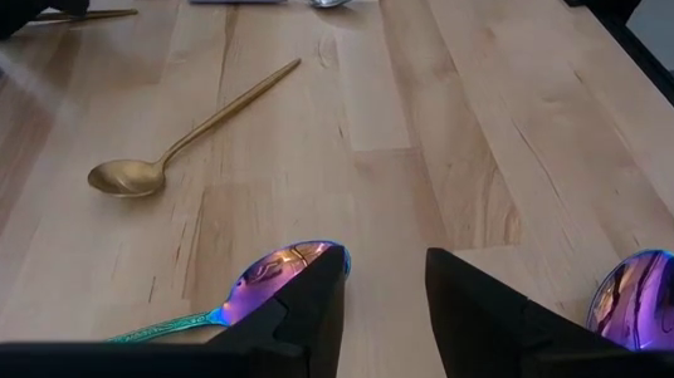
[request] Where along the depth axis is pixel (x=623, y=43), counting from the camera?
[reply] About 0.336 metres.
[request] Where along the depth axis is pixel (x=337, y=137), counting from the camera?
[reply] About 0.273 metres.
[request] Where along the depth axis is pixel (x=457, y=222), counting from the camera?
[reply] About 0.230 metres.
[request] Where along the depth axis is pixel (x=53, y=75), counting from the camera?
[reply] About 0.321 metres.
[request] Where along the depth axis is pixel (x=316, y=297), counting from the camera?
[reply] About 0.074 metres.
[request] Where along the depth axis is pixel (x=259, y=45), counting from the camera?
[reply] About 0.340 metres.
